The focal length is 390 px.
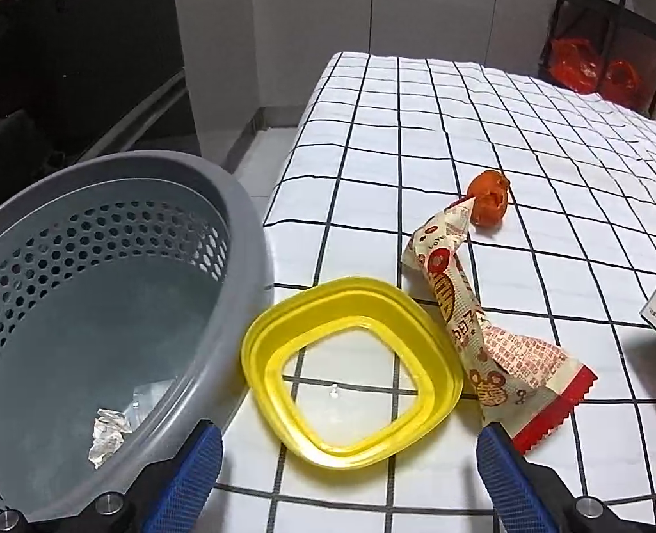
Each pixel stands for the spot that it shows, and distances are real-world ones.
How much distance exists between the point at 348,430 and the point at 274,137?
120.6 centimetres

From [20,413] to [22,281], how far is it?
107 millimetres

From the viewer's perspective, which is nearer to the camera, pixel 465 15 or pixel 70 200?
pixel 70 200

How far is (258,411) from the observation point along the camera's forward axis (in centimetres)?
13.7

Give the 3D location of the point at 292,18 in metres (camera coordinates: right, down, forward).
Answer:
(-0.114, -0.749, 1.007)

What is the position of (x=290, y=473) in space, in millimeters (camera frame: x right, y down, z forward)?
(-13, 70, 120)

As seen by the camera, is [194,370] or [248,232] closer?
[194,370]

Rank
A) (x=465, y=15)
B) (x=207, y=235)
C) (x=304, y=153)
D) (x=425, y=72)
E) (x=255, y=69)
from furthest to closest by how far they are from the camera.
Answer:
1. (x=255, y=69)
2. (x=465, y=15)
3. (x=425, y=72)
4. (x=304, y=153)
5. (x=207, y=235)

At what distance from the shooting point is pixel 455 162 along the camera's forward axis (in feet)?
0.89

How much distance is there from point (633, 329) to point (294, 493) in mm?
187

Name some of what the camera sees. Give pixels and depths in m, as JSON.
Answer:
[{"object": "crumpled foil scrap", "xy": [107, 436], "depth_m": 0.322}, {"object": "orange peel", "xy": [490, 198], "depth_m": 0.207}, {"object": "yellow square lid", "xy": [350, 368], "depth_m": 0.151}]

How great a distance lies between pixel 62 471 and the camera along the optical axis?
0.27m

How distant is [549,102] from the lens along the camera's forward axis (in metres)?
0.40

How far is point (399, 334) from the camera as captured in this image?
159 millimetres

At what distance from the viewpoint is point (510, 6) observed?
874 mm

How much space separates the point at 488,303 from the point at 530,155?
185 millimetres

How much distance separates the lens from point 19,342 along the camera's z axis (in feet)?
0.82

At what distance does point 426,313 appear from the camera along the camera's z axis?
6.10 inches
